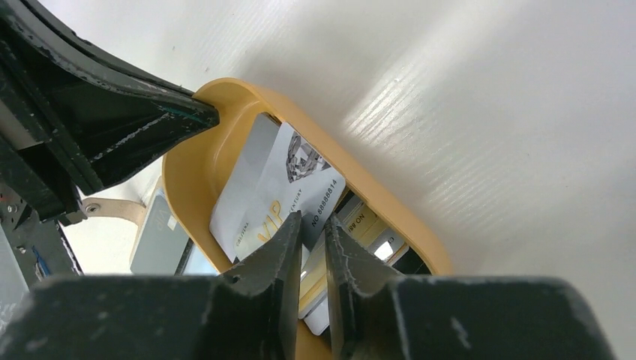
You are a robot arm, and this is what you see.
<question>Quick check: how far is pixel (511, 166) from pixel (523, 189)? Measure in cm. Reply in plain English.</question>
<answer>1.2 centimeters or so.</answer>
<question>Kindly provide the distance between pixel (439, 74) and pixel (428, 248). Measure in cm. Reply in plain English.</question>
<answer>The distance is about 9.0 centimeters.</answer>
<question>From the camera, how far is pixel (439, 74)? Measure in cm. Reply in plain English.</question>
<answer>Close to 17.0 centimeters.</answer>
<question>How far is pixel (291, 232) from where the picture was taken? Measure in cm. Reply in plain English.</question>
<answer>Around 11.3 centimeters.</answer>
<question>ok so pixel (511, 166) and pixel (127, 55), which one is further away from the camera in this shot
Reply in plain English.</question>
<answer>pixel (127, 55)</answer>
